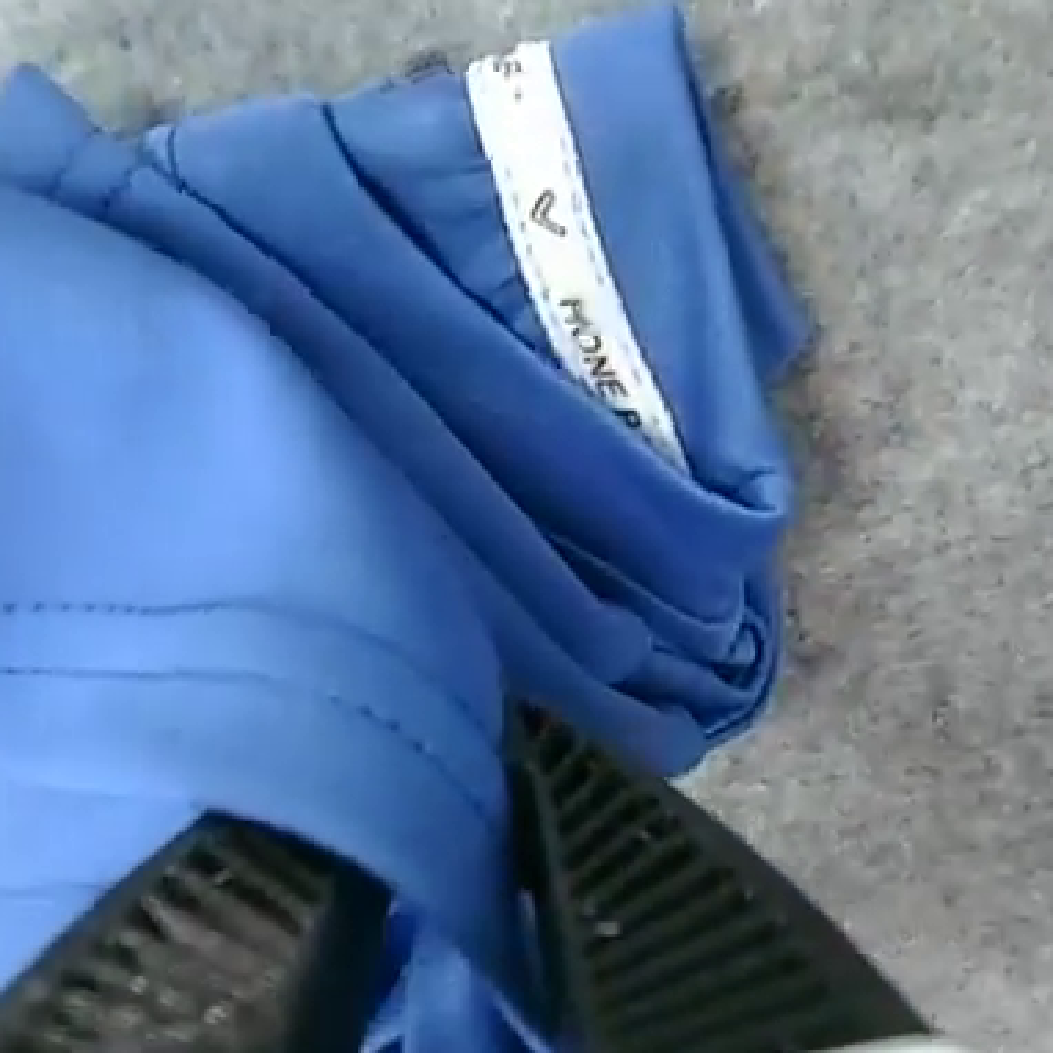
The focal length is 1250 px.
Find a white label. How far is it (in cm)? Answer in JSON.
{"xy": [514, 86], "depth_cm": 14.0}
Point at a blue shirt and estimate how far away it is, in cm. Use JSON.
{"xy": [343, 334], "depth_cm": 14.2}
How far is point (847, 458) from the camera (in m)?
0.18
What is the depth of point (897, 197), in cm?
16.3
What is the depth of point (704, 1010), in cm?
8.5
